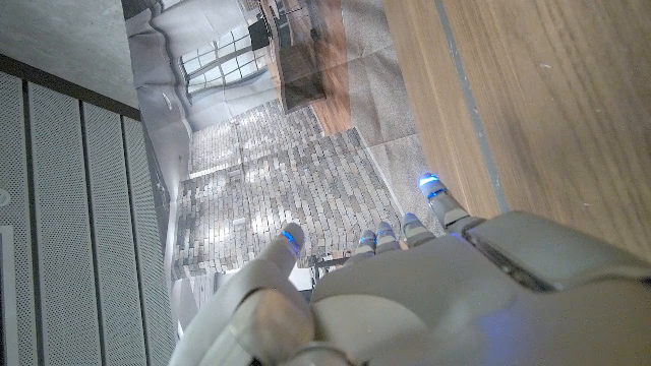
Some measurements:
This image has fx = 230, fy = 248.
Tell me whether the point at (141, 200) is closer to the camera than the point at (113, 286).

no

Give me the depth of the point at (120, 344).

approx. 1107 mm

More than 300 mm between the camera and the point at (306, 49)?

yes

Guess how far the point at (71, 125) is from the lens.

approx. 1172 mm

